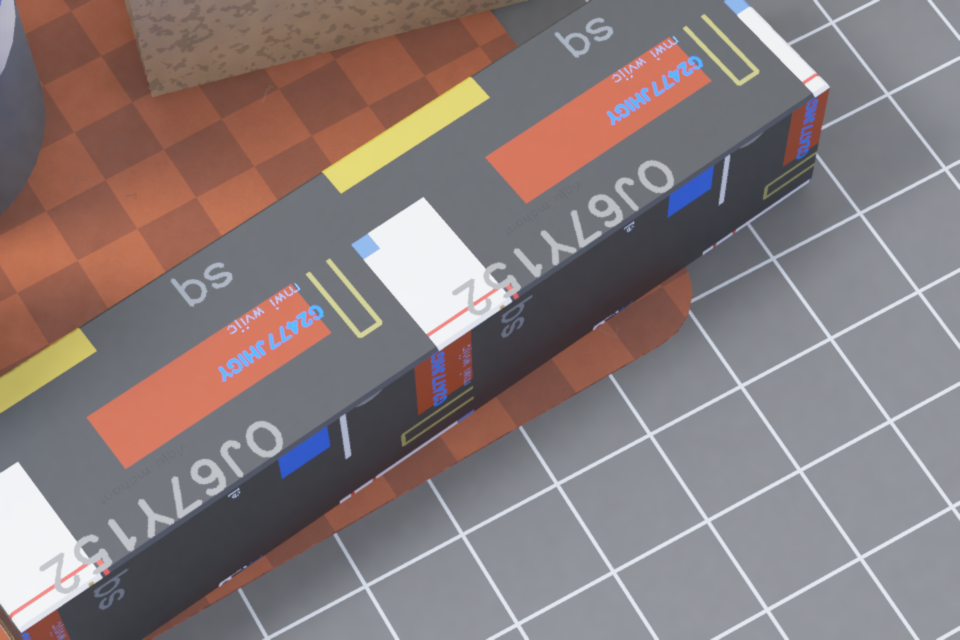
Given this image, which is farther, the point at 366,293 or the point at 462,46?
the point at 462,46

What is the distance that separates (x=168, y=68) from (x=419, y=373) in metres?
0.111

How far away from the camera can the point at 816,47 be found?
1.924 feet

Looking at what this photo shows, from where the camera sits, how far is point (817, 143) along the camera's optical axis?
55.3 centimetres

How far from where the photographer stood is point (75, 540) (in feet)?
1.596

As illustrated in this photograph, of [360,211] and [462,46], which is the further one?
[462,46]

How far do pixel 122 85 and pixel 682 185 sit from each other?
5.58 inches

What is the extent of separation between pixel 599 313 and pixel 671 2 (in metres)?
0.069

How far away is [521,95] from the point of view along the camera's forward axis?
1.748ft

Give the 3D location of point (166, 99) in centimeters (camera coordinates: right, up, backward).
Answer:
(-7.3, 5.1, -58.1)

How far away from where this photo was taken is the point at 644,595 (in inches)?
20.60

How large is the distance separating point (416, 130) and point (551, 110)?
0.029 metres

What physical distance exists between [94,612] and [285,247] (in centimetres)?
8.4

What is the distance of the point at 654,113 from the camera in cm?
53.0

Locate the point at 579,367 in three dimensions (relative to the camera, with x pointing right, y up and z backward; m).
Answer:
(0.022, -0.010, -0.547)

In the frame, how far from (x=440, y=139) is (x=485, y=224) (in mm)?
23

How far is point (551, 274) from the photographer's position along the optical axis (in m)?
0.513

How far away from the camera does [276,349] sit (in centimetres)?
50.5

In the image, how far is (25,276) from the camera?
560mm

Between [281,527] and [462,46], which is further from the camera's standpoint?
[462,46]

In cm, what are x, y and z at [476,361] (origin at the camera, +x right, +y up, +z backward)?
(-0.1, -0.9, -52.2)
